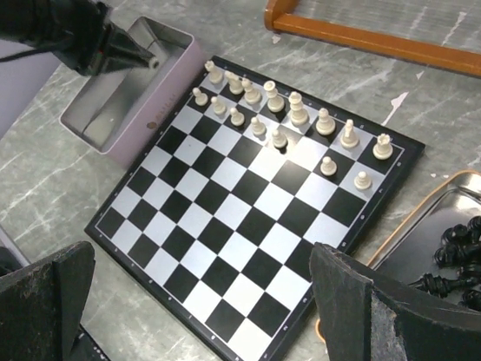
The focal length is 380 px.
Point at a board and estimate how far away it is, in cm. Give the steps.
Position in the image: (214, 216)
Endpoints: (171, 312), (318, 99)
Size in pixels = sqrt((318 - 171)^2 + (312 - 99)^2) = 259 px
Actual size: about 28.2 cm
Depth = focal length * actual size / size in pixels = 380 * 28.2 / 259 = 41.4 cm
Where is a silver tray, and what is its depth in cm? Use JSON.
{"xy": [470, 195], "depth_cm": 34.2}
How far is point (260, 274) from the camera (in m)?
0.376
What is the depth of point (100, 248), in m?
0.477
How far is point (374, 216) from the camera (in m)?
0.360
